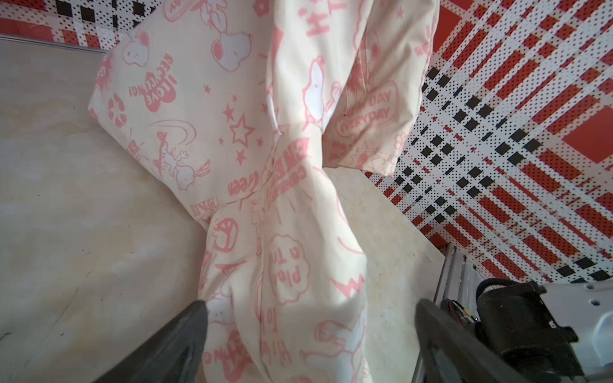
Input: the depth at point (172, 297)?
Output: 21.5 cm
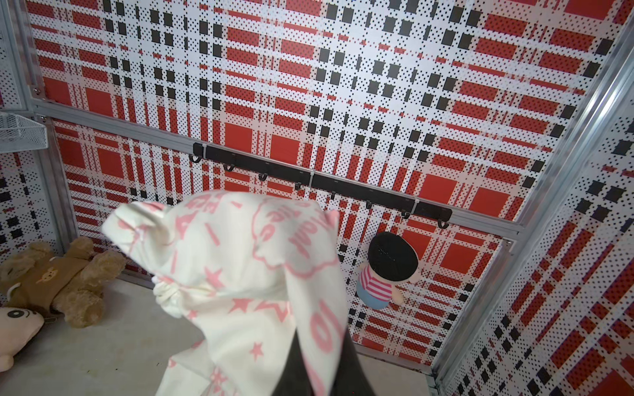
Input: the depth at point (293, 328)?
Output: 10.0 cm
